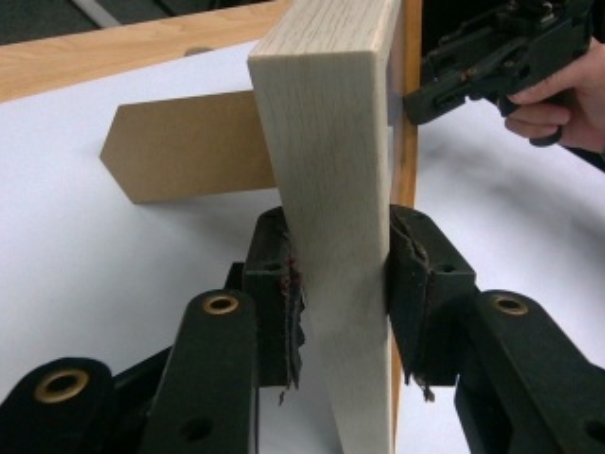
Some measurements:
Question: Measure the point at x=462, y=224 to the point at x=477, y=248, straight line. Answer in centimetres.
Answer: 2.6 centimetres

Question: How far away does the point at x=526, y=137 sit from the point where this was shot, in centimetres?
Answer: 33.0 centimetres

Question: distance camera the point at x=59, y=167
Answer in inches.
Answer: 10.5 inches

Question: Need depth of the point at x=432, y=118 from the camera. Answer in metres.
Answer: 0.283 metres

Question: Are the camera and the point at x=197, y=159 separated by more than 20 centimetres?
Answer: yes

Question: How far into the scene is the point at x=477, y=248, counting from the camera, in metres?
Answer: 0.332 metres

